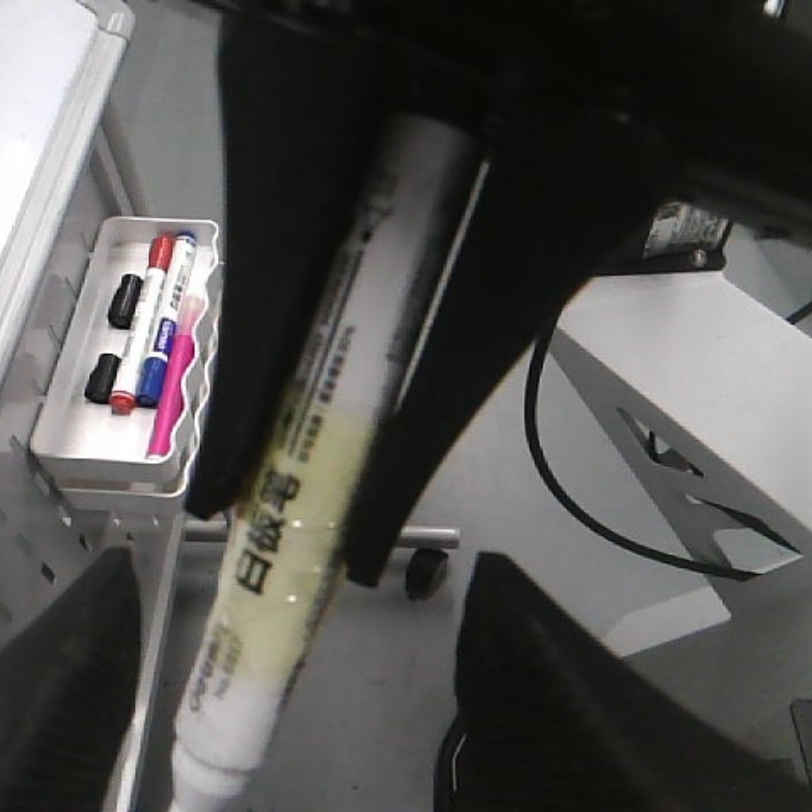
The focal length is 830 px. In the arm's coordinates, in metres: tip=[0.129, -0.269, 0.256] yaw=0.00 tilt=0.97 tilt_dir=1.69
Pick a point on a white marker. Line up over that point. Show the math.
White marker: at (301, 491)
Going straight down, the gripper lands at: (305, 626)
Gap right in the picture ~ 0.000 m
Gap up in the picture ~ 0.016 m
Picture right, in the arm's axes = (cos(yaw), sin(yaw)) = (cos(0.00), sin(0.00)) = (1.000, 0.000)
Picture up, in the arm's axes = (-sin(yaw), cos(yaw)) = (0.000, 1.000)
Move = gap right * picture right + gap up * picture up = 0.000 * (1.000, 0.000) + 0.016 * (0.000, 1.000) = (0.000, 0.016) m
Target = tip + move = (0.129, -0.269) + (0.000, 0.016) = (0.129, -0.253) m
Length of the move = sqrt(0.000**2 + 0.016**2) = 0.016 m
Lined up already (within 0.02 m)? 0.016 < 0.02, so yes
